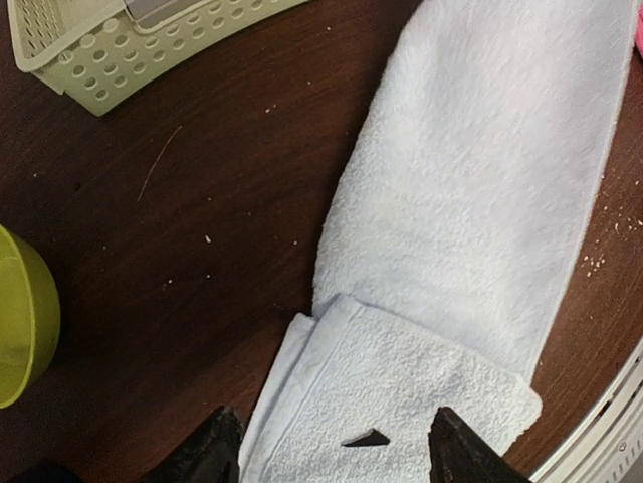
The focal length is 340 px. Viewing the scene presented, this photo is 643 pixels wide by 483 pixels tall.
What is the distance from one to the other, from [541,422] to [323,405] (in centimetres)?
17.2

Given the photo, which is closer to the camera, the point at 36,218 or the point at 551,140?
the point at 36,218

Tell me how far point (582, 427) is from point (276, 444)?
0.251m

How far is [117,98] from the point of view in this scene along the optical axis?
0.178 m

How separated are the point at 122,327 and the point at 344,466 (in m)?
0.160

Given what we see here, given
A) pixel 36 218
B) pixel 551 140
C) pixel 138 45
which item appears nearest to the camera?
pixel 138 45

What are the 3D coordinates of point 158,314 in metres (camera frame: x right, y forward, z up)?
(-0.103, 0.182, -0.037)

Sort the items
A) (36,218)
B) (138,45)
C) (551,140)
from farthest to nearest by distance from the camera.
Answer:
(551,140), (36,218), (138,45)

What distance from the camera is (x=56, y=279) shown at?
0.175 meters

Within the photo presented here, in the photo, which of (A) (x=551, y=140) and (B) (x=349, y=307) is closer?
(B) (x=349, y=307)

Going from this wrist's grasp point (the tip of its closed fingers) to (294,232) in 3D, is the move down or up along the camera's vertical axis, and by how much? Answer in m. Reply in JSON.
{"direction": "up", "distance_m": 0.064}

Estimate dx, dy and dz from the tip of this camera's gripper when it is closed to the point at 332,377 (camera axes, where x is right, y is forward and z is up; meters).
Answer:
(0.000, 0.090, -0.018)

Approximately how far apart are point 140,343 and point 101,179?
0.109 m

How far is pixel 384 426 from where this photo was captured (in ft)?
0.589

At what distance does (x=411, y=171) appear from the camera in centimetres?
20.2

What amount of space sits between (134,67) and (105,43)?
0.113 feet

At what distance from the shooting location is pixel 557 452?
0.202m

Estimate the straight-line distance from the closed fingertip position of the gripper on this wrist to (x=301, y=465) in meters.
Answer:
0.116

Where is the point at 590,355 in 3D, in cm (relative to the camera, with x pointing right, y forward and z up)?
(21.3, 21.2, -8.5)

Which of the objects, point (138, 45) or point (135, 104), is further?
point (135, 104)

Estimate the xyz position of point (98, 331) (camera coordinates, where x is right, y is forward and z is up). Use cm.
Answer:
(-14.6, 17.6, -5.0)

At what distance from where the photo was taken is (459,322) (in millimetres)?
199

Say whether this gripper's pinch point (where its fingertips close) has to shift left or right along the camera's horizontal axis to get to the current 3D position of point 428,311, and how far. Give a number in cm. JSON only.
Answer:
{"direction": "right", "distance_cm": 5.8}

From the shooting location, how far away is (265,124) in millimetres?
199

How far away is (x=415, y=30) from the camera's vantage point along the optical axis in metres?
0.197

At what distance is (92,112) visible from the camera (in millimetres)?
173

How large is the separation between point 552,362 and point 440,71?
0.225 meters
